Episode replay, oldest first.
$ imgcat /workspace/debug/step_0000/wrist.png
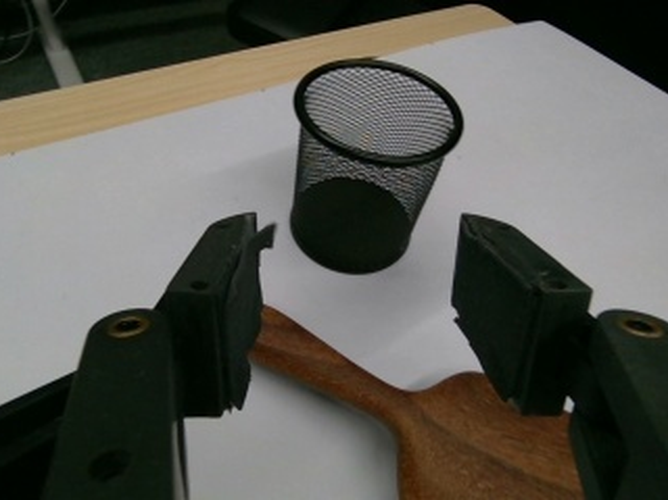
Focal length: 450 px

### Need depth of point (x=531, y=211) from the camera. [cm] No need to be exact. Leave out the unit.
35

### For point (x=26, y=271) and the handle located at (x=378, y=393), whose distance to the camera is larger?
point (x=26, y=271)

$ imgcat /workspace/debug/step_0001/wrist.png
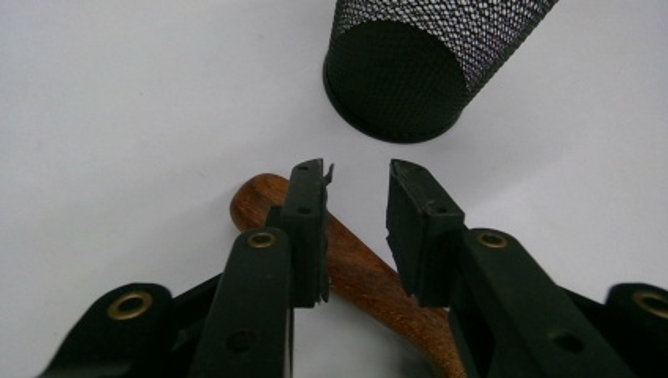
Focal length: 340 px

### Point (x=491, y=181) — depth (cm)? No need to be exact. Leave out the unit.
18

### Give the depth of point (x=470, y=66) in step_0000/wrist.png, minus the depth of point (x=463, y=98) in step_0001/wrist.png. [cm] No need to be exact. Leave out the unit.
31

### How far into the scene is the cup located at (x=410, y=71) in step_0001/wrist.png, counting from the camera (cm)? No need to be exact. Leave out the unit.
14

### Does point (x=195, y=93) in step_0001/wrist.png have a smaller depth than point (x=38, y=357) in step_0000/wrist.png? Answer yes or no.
Yes.

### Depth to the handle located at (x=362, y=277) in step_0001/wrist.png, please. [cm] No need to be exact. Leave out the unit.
13

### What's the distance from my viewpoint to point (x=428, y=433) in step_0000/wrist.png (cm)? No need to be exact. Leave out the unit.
20

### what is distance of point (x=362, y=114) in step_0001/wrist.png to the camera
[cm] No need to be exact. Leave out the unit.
18

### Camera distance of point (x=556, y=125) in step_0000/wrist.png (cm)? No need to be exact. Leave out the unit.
42

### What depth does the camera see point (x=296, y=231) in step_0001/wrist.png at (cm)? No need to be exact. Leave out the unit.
8

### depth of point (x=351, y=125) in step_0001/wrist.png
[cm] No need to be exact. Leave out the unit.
18

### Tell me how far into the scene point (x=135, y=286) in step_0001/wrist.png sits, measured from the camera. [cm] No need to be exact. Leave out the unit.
6

